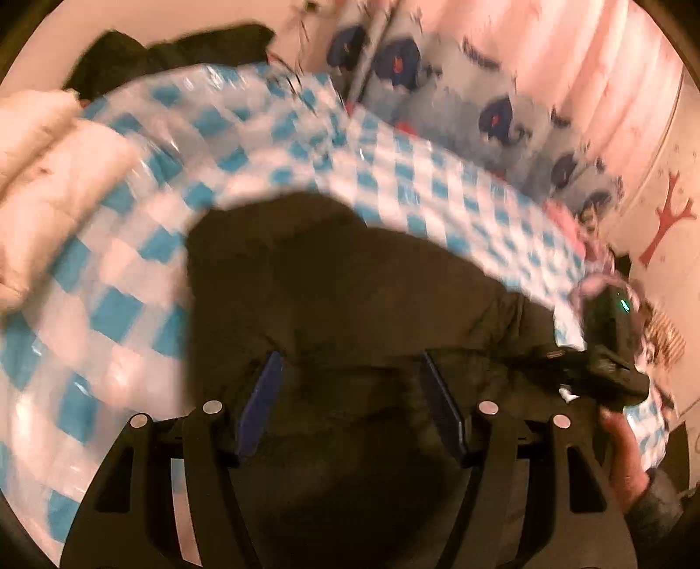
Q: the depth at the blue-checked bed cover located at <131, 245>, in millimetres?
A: About 238 millimetres from the camera.
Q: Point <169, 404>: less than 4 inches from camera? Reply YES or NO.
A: NO
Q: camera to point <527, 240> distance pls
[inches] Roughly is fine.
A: Around 27 inches.
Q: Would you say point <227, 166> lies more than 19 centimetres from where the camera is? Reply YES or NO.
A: YES
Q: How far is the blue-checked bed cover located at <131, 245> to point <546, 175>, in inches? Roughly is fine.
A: Roughly 54 inches in a straight line.
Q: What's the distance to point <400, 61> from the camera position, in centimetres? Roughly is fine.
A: Depth: 69 centimetres.
